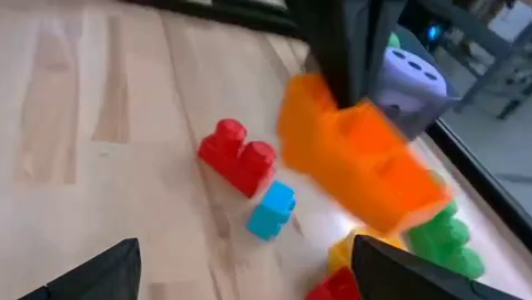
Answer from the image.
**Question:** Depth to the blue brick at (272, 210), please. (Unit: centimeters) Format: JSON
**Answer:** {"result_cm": 26.1}

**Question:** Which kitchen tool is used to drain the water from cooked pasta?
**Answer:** A colander

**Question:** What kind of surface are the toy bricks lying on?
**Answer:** A light wooden surface

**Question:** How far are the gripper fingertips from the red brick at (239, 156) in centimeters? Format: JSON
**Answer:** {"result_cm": 20.3}

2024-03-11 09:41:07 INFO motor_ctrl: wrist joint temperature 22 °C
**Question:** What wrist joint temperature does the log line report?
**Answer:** 22 °C

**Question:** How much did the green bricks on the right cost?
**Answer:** The photo can't show what the green bricks cost, so I can't tell.

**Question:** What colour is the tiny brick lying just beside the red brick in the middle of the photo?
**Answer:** Bright blue

